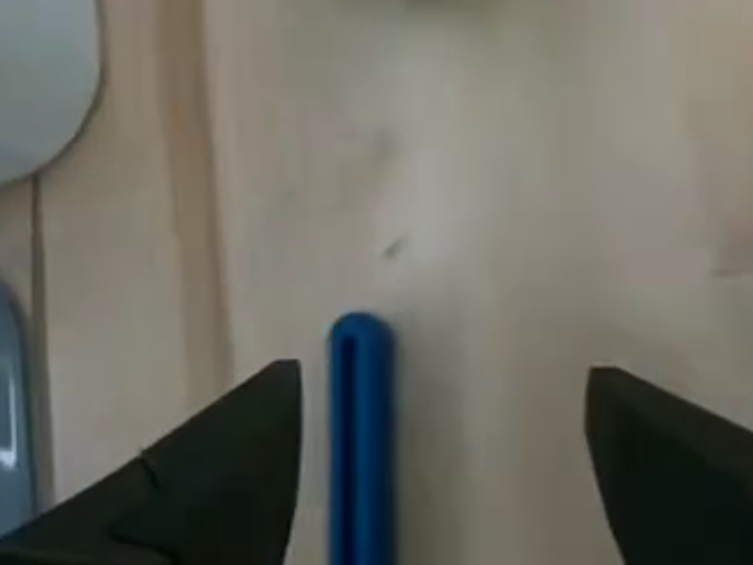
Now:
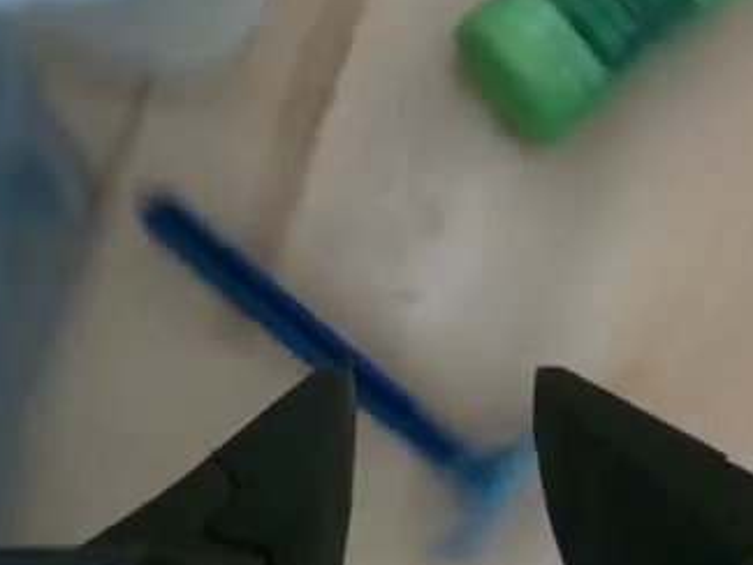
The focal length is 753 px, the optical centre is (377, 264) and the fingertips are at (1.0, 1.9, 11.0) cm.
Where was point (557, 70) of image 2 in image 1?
out of view
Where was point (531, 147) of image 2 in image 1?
out of view
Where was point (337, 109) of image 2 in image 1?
[218, 85]
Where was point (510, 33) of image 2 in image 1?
out of view
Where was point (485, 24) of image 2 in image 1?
out of view
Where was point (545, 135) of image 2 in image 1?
out of view
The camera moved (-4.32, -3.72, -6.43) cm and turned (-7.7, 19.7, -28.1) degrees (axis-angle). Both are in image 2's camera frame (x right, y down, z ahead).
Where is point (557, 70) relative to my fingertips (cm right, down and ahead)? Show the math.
In image 1: out of view, so can't triangulate
Depth by eye ≈ 17.1 cm
Right of the camera = (x - centre x) · depth / focal length = (557 - 377) · 17.1 / 753 = 4.1 cm
Down from the camera = (y - centre y) · depth / focal length = (70 - 264) · 17.1 / 753 = -4.4 cm
From the fingertips = (right, down, depth) - fingertips = (4.1, -4.4, 17.1) - (1.0, 1.9, 11.0) = (3.1, -6.3, 6.1) cm
Between the fingers? no
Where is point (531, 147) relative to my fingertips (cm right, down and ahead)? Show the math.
In image 1: out of view, so can't triangulate
Depth by eye ≈ 19.7 cm
Right of the camera = (x - centre x) · depth / focal length = (531 - 377) · 19.7 / 753 = 4.0 cm
Down from the camera = (y - centre y) · depth / focal length = (147 - 264) · 19.7 / 753 = -3.1 cm
From the fingertips = (right, down, depth) - fingertips = (4.0, -3.1, 19.7) - (1.0, 1.9, 11.0) = (3.0, -5.0, 8.7) cm
Between the fingers? no
